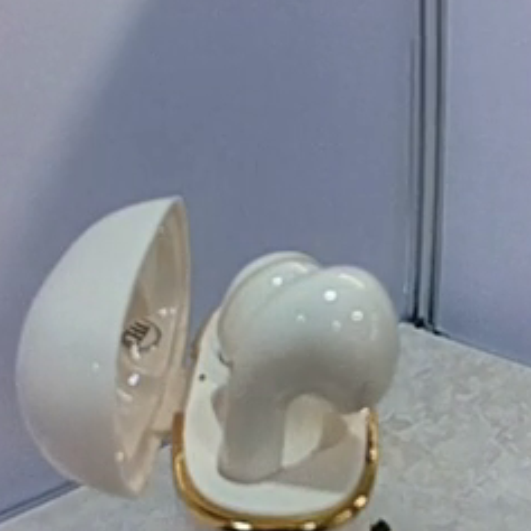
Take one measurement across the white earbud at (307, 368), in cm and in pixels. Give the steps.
True size ~ 1.6 cm
Opposite edges: (231, 368), (393, 368)
Apparent size = 393 - 231 = 162 px
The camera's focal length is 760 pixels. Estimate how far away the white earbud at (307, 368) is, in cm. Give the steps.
Depth = focal length * true size / apparent size = 760 * 1.6 / 162 = 7.5 cm
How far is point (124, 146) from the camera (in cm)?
62.2
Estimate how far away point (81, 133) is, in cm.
59.4
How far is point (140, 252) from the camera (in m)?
0.079
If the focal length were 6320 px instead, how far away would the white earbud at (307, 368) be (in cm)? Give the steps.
Depth = focal length * true size / apparent size = 6320 * 1.6 / 162 = 62.4 cm
